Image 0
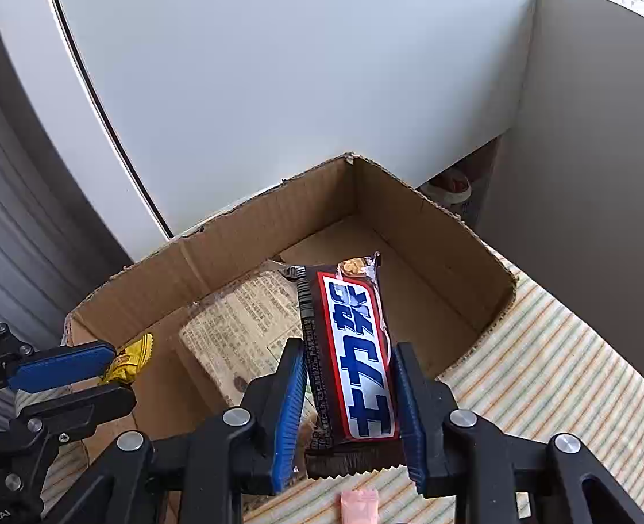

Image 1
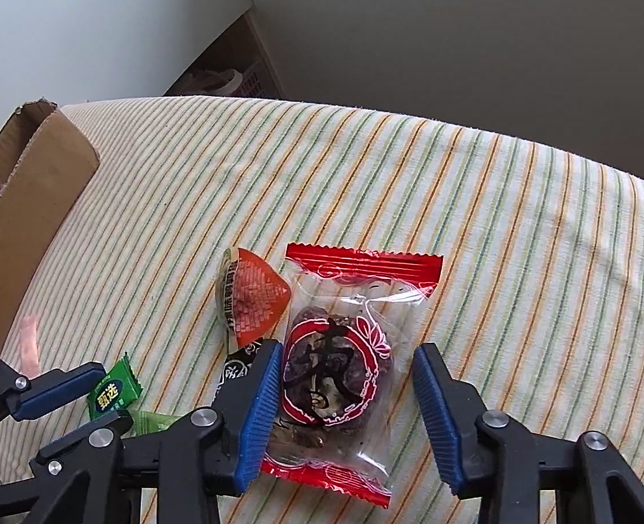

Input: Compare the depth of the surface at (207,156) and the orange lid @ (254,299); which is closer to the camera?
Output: The orange lid @ (254,299).
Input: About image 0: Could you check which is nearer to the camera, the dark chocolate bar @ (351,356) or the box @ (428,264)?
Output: The dark chocolate bar.
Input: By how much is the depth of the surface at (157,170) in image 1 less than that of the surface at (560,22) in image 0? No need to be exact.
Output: 17 centimeters.
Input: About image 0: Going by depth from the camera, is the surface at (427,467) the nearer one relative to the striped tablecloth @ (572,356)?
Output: Yes.
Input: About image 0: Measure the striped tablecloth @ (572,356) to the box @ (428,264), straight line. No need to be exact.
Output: 13 centimeters.
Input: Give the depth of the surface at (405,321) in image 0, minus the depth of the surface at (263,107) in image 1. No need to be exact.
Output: 4 centimeters.
